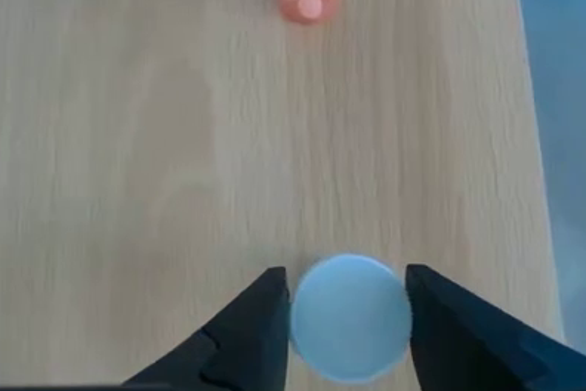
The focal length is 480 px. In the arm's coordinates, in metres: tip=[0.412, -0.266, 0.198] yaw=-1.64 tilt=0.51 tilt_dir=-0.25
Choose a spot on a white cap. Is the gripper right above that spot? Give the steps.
White cap: at (351, 313)
Where the gripper would land: (353, 284)
Error right in the image ≈ -0.003 m
Error up in the image ≈ -0.006 m
Image right, in the arm's axes = (cos(yaw), sin(yaw)) = (cos(-1.64), sin(-1.64)) = (-0.069, -0.998)
Image up, in the arm's axes = (-sin(yaw), cos(yaw)) = (0.998, -0.069)
Move = error right × image right + error up × image up = -0.003 × (-0.069, -0.998) + (-0.006) × (0.998, -0.069) = (-0.006, 0.003) m
Target = tip + move = (0.412, -0.266) + (-0.006, 0.003) = (0.406, -0.263) m
Length of the move = √((-0.006)² + 0.003²) = 0.007 m
Lined up (within 0.02 m)? 0.007 < 0.02, so yes
